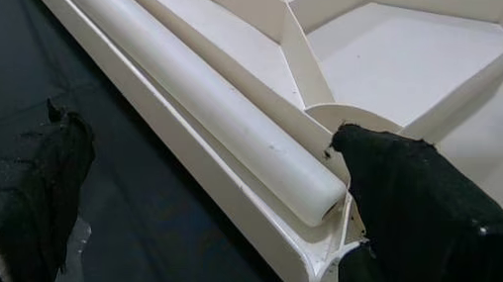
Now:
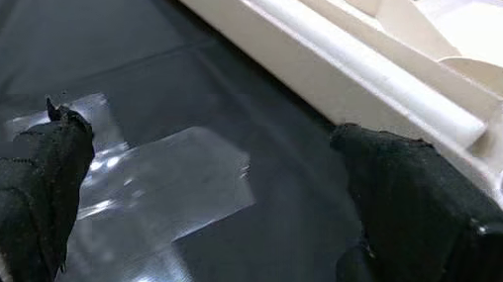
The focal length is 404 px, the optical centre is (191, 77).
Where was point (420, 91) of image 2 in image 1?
[277, 150]
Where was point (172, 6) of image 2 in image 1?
[66, 44]
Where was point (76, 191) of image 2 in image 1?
on the gripper
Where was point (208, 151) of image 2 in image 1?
hidden
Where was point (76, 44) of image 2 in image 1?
out of view
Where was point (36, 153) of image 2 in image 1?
on the gripper
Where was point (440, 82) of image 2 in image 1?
[309, 134]
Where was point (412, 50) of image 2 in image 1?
[281, 98]
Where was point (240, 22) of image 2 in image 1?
[117, 65]
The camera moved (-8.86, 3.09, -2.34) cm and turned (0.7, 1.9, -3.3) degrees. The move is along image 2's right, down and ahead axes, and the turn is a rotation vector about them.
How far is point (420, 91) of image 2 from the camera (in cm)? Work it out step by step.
Match in image 1: (277, 150)
Lens distortion: small
Without the rotation = (277, 150) rotated by (-0.7, -1.9, 3.3) degrees = (259, 159)
Shift in x = 259 - 420 = -161 px
Pixels from centre = 259 - 191 = 68 px
Depth = (focal length × move right - pixels from centre × move ahead) / shift = (404 × (-8.86) - 68 × (-2.34)) / (-161) = (-3579.44 - (-159.12)) / (-161) = -3420.32 / (-161) = 21.2 cm
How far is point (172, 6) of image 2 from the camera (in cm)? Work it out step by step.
Match in image 1: (66, 44)
Lens distortion: small
Without the rotation = (66, 44) rotated by (-0.7, -1.9, 3.3) degrees = (53, 41)
Shift in x = 53 - 172 = -119 px
Pixels from centre = 53 - 191 = -138 px
Depth = (focal length × move right - pixels from centre × move ahead) / shift = (404 × (-8.86) - (-138) × (-2.34)) / (-119) = (-3579.44 - 322.92) / (-119) = -3902.36 / (-119) = 32.8 cm
